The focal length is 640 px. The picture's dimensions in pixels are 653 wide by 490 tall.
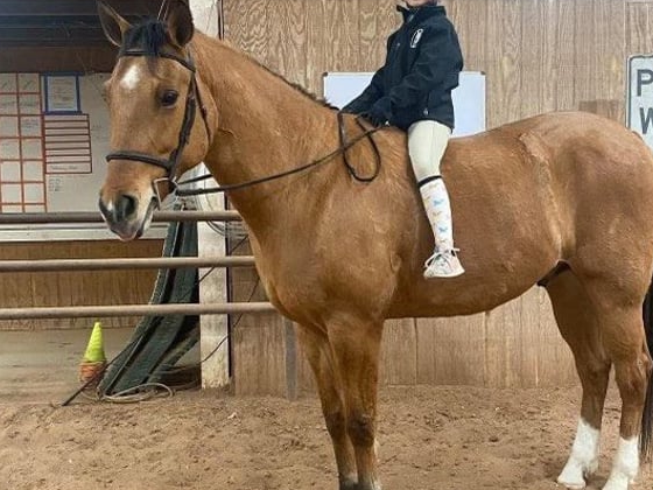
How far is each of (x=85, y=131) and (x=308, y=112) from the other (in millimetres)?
4442

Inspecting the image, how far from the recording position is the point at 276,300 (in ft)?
8.06

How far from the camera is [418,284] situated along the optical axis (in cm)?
257

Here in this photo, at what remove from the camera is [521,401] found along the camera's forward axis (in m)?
3.89

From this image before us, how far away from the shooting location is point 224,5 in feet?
12.7

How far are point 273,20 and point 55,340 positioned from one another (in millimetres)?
3736

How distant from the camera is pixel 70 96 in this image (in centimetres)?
629

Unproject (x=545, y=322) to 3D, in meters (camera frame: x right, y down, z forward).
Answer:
(1.41, 0.50, 4.06)

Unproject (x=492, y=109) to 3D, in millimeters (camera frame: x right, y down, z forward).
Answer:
(1035, -846, 3928)

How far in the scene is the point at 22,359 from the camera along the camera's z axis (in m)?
5.32

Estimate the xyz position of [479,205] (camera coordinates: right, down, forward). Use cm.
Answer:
(63, -16, 260)

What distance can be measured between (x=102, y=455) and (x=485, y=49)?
10.4ft

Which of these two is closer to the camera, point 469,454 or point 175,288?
point 469,454

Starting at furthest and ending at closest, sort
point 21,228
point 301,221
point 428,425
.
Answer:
point 21,228, point 428,425, point 301,221

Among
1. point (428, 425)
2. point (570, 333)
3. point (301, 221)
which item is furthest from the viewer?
point (428, 425)

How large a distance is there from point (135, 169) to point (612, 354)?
211 cm

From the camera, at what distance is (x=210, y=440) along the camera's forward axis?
351cm

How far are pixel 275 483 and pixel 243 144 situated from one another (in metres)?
1.60

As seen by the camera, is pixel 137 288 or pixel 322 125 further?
pixel 137 288

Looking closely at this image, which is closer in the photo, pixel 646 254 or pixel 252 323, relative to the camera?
pixel 646 254

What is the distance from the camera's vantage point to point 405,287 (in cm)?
257

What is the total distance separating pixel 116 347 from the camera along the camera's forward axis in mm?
5680

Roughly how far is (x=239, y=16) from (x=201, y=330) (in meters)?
1.97
